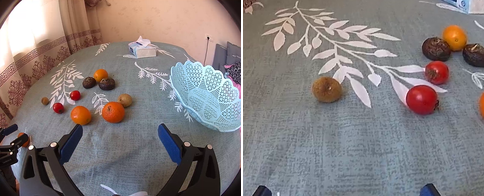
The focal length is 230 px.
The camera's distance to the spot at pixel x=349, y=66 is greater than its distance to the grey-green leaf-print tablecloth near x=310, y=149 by 4 inches.
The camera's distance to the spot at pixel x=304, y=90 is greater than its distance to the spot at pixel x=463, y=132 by 2 inches.
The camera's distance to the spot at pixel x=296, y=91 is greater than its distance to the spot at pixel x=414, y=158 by 3 inches.
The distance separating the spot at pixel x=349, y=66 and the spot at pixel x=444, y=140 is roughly 6 inches.
